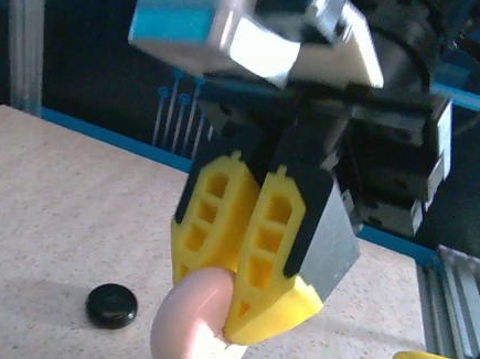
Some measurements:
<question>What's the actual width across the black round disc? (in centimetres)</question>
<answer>About 4.8cm</answer>
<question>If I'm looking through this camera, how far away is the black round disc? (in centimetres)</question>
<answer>About 39.6cm</answer>
